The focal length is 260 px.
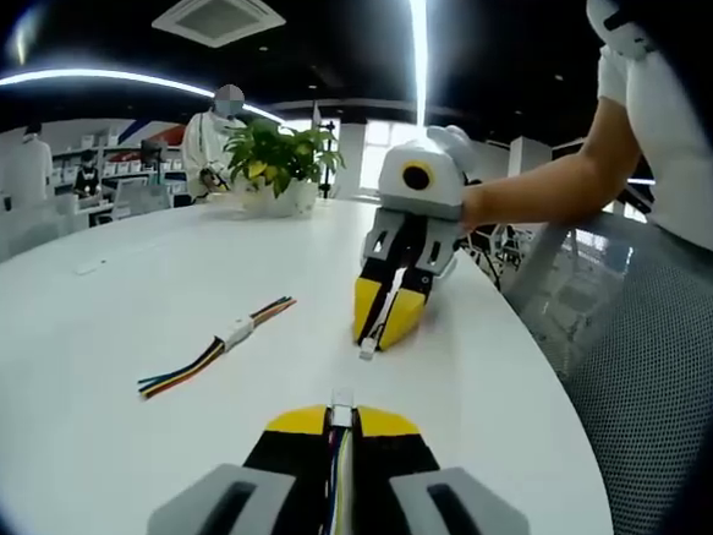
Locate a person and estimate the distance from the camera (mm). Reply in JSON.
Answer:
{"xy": [213, 136], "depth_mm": 1272}

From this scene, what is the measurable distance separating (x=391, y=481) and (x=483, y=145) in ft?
19.51

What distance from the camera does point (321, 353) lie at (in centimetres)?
17.1

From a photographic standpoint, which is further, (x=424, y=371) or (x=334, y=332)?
(x=334, y=332)

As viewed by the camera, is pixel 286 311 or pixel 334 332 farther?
pixel 286 311

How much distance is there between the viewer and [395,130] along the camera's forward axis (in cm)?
499.5

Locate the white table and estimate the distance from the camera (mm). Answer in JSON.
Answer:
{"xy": [140, 278], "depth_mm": 239}

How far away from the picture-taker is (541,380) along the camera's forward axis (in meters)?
0.15

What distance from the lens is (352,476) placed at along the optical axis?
8.8cm

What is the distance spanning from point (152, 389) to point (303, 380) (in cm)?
9.6

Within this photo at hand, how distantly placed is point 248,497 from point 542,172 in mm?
427

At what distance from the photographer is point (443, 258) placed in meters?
0.21

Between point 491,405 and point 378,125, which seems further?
point 378,125

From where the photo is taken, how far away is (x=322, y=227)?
2.146ft

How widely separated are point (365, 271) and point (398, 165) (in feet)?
0.31

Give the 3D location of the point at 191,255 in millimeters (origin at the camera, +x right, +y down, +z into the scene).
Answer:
(-255, -23, 343)

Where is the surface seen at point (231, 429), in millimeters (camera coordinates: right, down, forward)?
(-61, 78, 97)

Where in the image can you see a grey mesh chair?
(665, 376)

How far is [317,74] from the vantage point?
10.680ft

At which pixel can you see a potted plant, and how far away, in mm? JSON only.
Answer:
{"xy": [280, 157], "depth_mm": 685}

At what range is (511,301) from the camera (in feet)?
1.06
